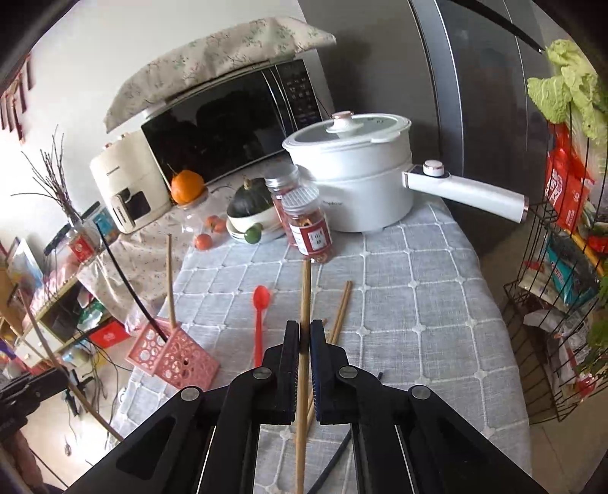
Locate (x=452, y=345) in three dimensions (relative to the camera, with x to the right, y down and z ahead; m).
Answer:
(0.169, 0.091, 0.223)

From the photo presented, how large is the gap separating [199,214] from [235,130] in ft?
0.751

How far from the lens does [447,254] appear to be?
1.035 ft

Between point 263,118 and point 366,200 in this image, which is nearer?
point 366,200

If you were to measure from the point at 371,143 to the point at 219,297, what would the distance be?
0.349 meters

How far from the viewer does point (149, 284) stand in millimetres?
659

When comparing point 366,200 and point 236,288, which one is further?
point 236,288

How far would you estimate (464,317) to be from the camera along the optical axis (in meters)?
0.239

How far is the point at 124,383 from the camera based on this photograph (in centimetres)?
65.2

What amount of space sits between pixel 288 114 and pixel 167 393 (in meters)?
0.641

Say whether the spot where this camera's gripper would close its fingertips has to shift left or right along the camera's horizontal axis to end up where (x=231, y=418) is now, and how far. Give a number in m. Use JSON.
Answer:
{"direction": "left", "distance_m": 0.022}

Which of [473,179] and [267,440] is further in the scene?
[473,179]

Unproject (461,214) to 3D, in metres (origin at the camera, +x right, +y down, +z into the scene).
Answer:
(0.374, -0.127, 0.465)

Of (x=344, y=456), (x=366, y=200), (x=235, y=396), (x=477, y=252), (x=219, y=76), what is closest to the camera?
(x=235, y=396)

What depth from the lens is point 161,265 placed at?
0.653m

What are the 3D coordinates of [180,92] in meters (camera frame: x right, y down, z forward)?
(-0.295, -0.411, 0.376)

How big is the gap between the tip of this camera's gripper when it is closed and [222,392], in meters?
0.066

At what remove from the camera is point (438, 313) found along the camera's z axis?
0.258 metres

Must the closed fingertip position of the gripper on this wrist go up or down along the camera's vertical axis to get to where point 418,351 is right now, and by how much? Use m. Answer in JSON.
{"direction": "down", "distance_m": 0.060}

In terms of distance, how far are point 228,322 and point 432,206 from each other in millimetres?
429

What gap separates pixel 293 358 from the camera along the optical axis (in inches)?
3.41

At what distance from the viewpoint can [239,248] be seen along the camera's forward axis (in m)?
0.486

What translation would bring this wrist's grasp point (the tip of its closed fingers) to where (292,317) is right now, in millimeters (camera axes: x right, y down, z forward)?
(-21, 34, 196)

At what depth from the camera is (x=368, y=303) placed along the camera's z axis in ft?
0.999

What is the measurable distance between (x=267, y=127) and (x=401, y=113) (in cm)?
34.5

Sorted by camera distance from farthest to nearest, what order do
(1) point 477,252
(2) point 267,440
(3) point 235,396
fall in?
(1) point 477,252
(2) point 267,440
(3) point 235,396

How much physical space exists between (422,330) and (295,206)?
23.1cm
